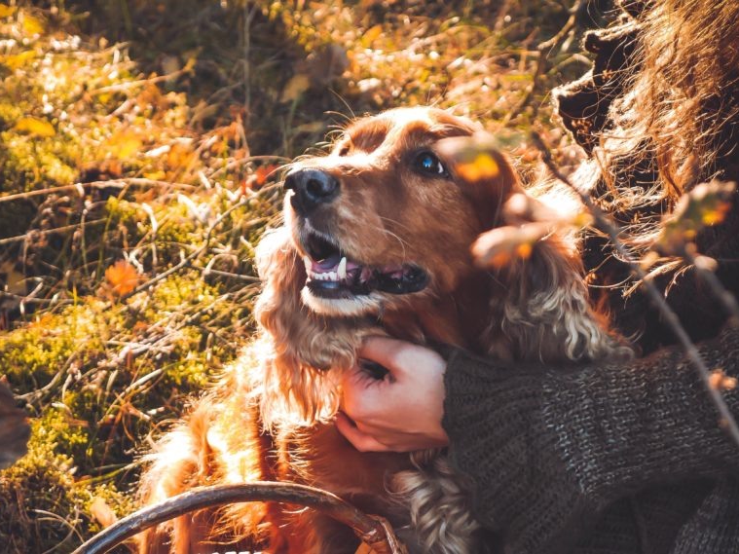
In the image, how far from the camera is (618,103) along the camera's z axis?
7.27 ft

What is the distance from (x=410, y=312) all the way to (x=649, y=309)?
0.61 m

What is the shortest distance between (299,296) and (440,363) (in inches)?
16.2

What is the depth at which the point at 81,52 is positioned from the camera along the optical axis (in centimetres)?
376

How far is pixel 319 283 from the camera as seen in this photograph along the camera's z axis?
6.24 feet

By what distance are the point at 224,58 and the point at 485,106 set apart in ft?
3.93

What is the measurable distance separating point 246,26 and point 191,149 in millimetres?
656

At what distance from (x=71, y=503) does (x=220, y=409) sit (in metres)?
0.48

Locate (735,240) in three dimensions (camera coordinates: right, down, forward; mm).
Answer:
(773, -78, 1858)

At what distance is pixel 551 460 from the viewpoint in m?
1.69

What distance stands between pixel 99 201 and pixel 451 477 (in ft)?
5.98

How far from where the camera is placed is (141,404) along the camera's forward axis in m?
2.70

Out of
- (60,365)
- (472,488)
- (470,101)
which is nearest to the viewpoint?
(472,488)

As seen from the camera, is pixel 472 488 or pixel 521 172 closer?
pixel 472 488

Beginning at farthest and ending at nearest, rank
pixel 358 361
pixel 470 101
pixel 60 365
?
pixel 470 101 > pixel 60 365 > pixel 358 361

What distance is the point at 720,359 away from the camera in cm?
169

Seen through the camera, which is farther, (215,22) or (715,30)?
(215,22)

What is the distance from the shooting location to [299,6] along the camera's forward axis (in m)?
3.97

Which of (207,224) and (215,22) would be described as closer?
(207,224)

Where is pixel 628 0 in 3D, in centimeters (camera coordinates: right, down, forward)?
(72, -76, 243)

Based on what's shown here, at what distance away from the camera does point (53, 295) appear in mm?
3001

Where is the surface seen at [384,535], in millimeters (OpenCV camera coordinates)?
(29, 519, 1763)

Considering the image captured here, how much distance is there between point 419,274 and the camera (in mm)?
1956
